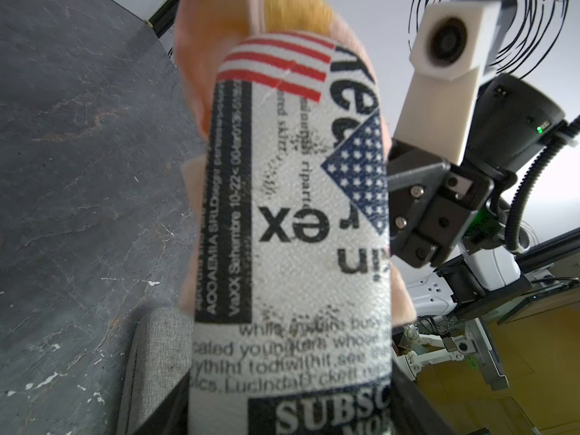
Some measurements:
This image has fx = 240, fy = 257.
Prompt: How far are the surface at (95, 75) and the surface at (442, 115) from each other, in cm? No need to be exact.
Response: About 49 centimetres.

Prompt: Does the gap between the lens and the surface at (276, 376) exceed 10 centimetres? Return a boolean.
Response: False

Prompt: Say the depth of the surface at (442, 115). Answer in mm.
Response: 155 millimetres, roughly.

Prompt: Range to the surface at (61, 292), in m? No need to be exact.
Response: Depth: 0.23 metres.

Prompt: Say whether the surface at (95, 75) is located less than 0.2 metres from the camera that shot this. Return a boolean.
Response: False

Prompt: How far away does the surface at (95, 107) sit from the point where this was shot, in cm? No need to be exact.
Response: It's 36 centimetres away.

